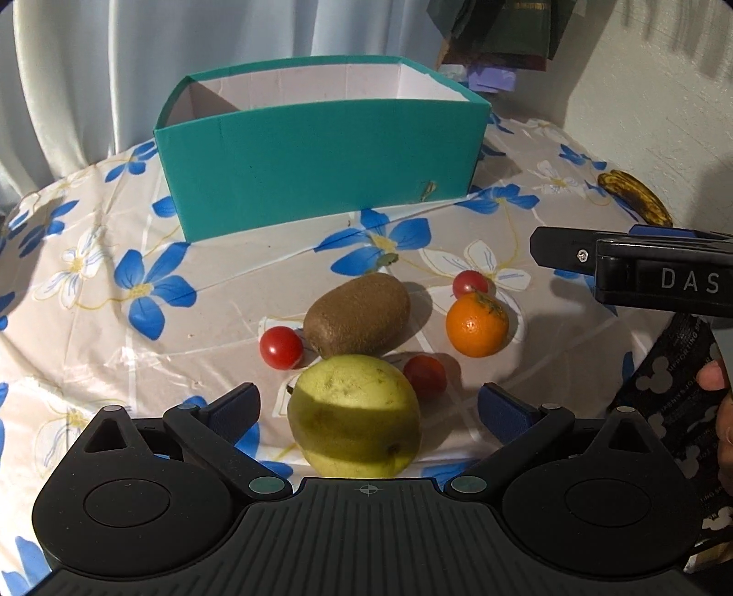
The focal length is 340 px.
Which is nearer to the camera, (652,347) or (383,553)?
(383,553)

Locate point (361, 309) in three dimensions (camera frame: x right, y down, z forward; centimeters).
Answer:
(-0.3, 0.4, 19.6)

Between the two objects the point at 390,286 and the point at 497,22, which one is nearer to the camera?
the point at 390,286

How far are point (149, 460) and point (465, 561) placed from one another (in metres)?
0.068

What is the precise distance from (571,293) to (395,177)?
190 millimetres

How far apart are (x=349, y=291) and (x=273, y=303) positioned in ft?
0.214

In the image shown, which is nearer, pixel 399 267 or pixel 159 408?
pixel 159 408

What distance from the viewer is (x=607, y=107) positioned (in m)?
0.439

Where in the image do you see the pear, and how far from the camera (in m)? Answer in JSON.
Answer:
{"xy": [355, 415], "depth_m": 0.132}

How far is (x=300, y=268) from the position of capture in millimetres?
259

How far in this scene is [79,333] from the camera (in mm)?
201

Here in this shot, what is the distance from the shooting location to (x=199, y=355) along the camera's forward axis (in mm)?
205

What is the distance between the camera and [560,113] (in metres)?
0.532

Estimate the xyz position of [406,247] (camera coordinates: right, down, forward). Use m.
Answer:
(0.033, -0.046, 0.283)

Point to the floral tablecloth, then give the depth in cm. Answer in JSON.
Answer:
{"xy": [92, 330], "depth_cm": 20.4}

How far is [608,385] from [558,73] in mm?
617

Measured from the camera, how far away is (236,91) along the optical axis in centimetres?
34.5

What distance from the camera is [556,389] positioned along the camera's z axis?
0.206 metres

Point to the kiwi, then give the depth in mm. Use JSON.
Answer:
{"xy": [358, 316], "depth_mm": 193}

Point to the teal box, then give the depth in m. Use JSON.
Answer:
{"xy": [320, 160], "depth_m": 0.255}

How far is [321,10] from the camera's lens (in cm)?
41.4
